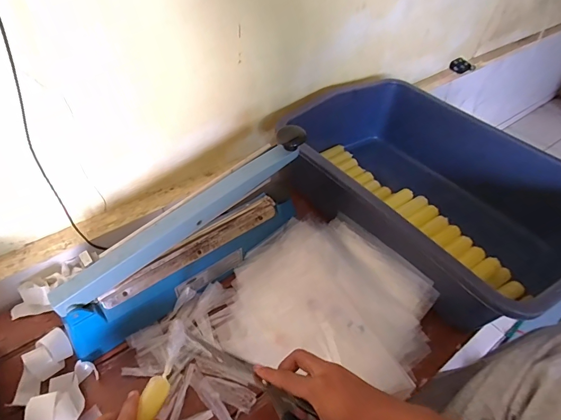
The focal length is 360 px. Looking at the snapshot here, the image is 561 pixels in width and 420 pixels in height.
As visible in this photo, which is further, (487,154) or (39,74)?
(487,154)

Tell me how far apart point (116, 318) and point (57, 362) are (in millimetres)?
94

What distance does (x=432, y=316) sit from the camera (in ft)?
1.950

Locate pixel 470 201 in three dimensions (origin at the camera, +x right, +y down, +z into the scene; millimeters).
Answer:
(385, -18, 793)

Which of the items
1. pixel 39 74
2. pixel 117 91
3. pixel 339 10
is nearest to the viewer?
pixel 39 74

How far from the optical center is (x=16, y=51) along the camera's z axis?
0.399m

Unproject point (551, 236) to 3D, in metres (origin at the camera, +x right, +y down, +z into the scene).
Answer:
(0.493, 0.047, 0.726)

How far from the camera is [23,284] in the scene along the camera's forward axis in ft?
1.756

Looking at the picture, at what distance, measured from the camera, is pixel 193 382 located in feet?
1.587

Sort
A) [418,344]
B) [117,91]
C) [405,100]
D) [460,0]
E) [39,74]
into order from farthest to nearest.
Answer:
[460,0] > [405,100] > [418,344] > [117,91] > [39,74]

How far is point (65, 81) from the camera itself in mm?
456

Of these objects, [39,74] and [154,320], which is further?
[154,320]

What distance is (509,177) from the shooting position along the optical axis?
740 millimetres

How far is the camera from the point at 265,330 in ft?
1.762

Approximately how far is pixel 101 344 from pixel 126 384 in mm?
63

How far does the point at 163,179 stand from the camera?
65.7cm

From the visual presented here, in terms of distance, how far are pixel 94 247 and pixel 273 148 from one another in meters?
0.338

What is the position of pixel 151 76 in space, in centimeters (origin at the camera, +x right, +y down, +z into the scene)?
(-20.0, -20.7, 53.8)

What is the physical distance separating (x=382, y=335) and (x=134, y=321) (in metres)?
0.364

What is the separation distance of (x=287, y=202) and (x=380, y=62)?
481 millimetres

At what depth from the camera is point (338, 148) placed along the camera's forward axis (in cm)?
85.1

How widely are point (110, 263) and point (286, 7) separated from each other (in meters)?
0.498
